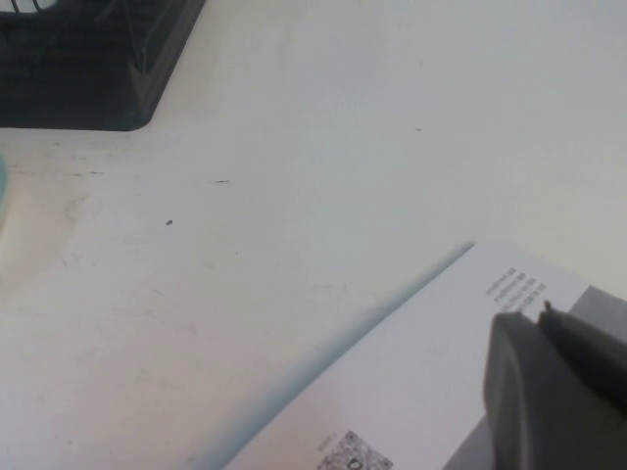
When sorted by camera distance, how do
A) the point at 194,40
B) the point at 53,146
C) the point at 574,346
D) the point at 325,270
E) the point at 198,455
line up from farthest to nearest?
the point at 194,40 > the point at 53,146 > the point at 325,270 > the point at 198,455 > the point at 574,346

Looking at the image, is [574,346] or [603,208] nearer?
[574,346]

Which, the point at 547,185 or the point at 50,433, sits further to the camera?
the point at 547,185

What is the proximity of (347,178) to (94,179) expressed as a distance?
15.5cm

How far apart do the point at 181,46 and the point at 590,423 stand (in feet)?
1.591

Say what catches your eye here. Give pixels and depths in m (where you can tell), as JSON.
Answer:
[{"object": "white printed sheet", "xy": [420, 373], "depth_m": 0.252}, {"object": "plate", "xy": [2, 196]}]

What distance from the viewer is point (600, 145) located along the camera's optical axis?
0.392m

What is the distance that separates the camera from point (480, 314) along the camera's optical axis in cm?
27.7

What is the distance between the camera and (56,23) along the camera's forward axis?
439 mm

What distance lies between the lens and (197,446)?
23.1 cm

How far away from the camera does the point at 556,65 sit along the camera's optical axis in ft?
1.576

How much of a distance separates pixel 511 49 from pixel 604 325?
0.308 meters

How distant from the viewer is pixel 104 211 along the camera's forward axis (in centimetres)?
34.1

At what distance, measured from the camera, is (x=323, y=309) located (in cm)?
28.4

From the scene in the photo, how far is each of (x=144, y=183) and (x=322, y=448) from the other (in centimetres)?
20.6

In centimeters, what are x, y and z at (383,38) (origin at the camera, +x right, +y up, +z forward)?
(6.8, 17.8, 52.1)

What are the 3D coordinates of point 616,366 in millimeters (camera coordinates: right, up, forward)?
(47, -19, 90)

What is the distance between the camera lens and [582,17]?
0.556m
